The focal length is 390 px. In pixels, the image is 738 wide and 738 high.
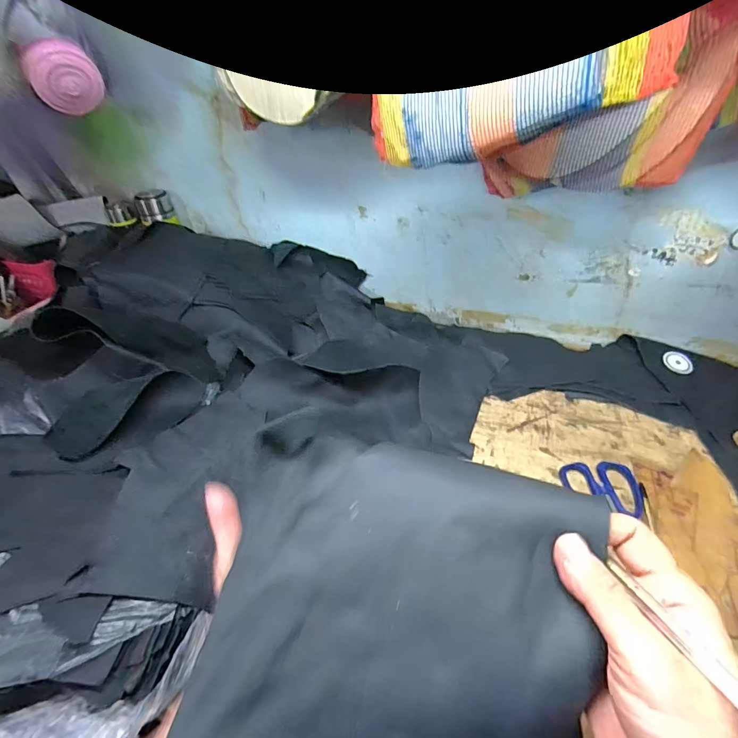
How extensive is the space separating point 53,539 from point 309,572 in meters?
0.350

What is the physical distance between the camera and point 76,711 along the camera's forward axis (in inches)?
13.20

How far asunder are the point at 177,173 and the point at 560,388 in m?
0.763

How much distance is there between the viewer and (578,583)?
0.578 feet

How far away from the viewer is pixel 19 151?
0.745 metres

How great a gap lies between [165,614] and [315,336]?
1.420 feet

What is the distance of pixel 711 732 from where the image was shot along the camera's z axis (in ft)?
0.452

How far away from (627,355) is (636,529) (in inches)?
20.36

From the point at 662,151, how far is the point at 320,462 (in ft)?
1.505

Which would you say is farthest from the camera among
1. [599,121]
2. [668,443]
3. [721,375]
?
[721,375]

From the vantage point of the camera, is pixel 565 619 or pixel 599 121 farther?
pixel 599 121

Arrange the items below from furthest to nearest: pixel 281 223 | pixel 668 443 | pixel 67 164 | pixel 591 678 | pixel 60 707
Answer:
1. pixel 67 164
2. pixel 281 223
3. pixel 668 443
4. pixel 60 707
5. pixel 591 678

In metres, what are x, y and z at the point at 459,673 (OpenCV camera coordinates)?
(0.039, 0.132, 0.166)

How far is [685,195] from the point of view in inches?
19.49

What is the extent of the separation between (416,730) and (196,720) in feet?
0.315

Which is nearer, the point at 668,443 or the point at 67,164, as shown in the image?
the point at 668,443

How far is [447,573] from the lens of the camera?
183mm

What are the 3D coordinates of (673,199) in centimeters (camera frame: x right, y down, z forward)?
(39.6, -22.1, 50.1)

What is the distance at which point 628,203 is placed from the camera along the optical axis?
521 millimetres

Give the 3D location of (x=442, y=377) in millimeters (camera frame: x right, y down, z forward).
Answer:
(111, 13, 583)

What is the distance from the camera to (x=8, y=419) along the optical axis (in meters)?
0.474

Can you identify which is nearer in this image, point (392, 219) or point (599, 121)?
point (599, 121)

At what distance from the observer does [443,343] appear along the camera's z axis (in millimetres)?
640
